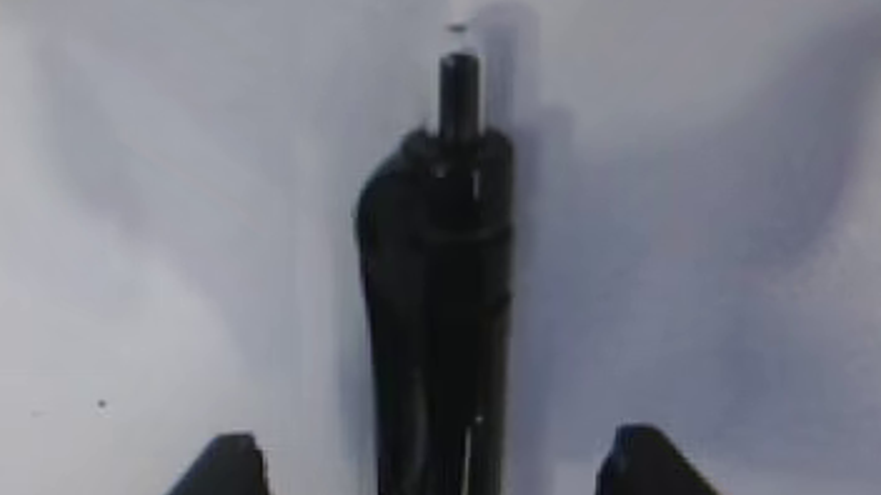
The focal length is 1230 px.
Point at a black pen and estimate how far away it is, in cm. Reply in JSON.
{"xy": [439, 308], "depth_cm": 12.5}
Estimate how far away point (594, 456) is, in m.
0.143
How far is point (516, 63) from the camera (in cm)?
12.4
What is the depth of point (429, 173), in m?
0.121
